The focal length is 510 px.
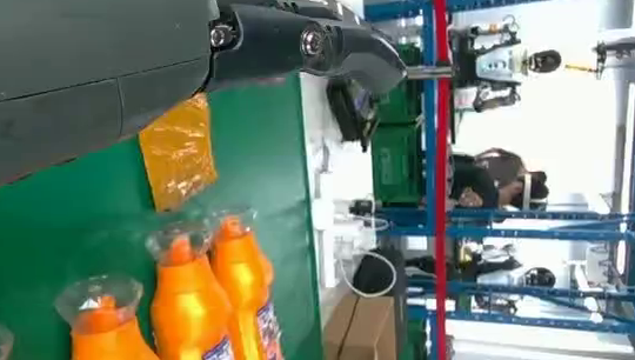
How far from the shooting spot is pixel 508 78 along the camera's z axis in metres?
3.808

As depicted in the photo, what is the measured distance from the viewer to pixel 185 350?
45.0 cm

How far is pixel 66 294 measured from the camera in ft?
1.193

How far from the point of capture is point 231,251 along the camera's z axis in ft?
1.771

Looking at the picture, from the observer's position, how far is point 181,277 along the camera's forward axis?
456 millimetres
